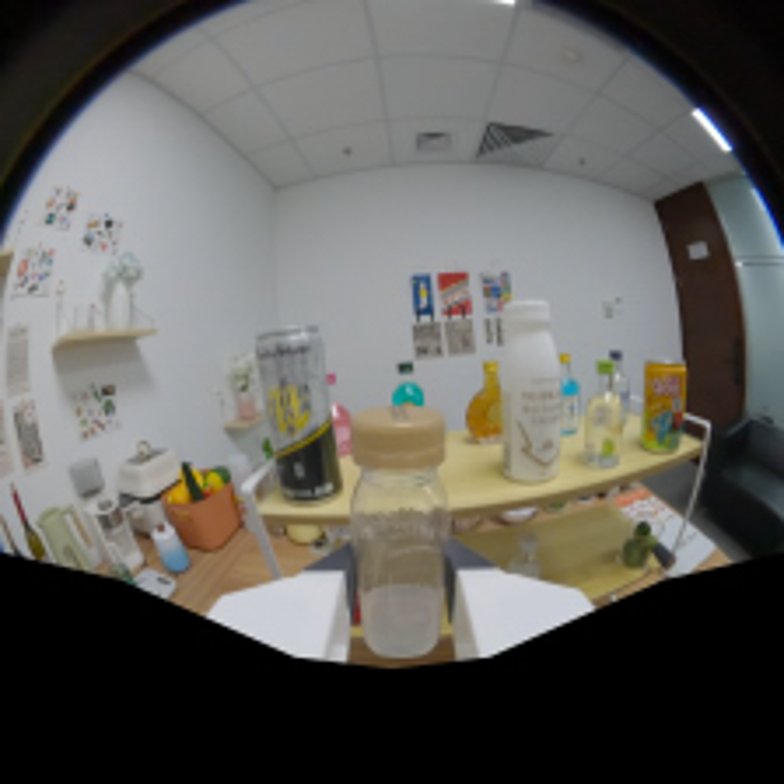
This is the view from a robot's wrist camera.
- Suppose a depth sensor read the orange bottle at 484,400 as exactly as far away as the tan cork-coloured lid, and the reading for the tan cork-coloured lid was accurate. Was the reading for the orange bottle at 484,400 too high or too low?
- too low
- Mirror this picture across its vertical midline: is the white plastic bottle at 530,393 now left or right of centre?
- left
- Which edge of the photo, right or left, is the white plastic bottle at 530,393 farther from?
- left
